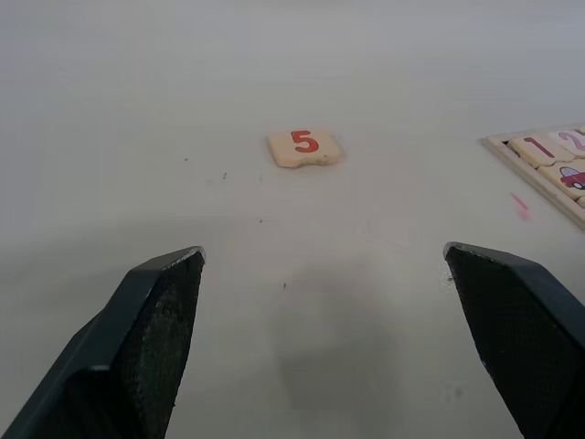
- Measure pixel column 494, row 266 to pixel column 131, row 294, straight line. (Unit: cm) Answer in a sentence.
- In the real scene, pixel column 494, row 266 and pixel column 131, row 294 are separated by 7.6 cm, point to point.
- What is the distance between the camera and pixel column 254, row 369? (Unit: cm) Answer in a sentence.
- In this image, the depth of pixel column 254, row 369 is roughly 11.2 cm.
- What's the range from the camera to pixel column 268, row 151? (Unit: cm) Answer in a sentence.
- Pixel column 268, row 151 lies at roughly 19.0 cm from the camera.
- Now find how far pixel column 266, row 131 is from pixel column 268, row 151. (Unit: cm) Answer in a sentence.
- The vector from pixel column 268, row 151 to pixel column 266, row 131 has a length of 1.8 cm.
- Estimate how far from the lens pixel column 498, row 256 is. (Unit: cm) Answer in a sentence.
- Relative to the camera, pixel column 498, row 256 sits at a depth of 8.1 cm.
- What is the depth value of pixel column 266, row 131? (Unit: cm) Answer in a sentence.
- From the lens, pixel column 266, row 131 is about 20.2 cm away.
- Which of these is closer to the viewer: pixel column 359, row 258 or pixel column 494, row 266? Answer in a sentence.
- In the depth comparison of pixel column 359, row 258 and pixel column 494, row 266, the closer one is pixel column 494, row 266.
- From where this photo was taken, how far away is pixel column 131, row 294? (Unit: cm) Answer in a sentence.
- From the lens, pixel column 131, row 294 is about 6.7 cm away.
